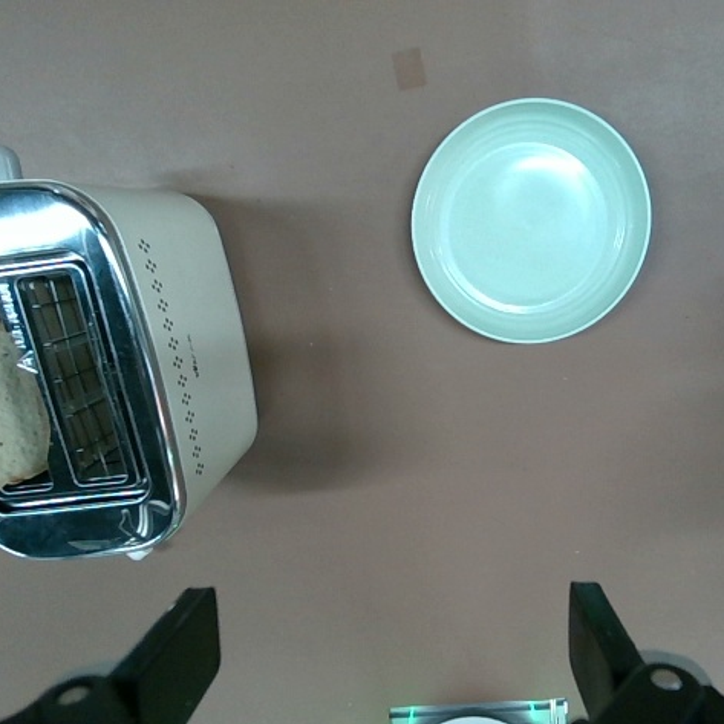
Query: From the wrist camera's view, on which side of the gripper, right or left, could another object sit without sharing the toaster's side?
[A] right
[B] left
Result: A
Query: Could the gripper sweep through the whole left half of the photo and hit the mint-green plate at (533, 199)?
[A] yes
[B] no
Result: B
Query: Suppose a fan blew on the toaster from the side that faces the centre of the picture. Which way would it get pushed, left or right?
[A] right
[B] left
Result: B
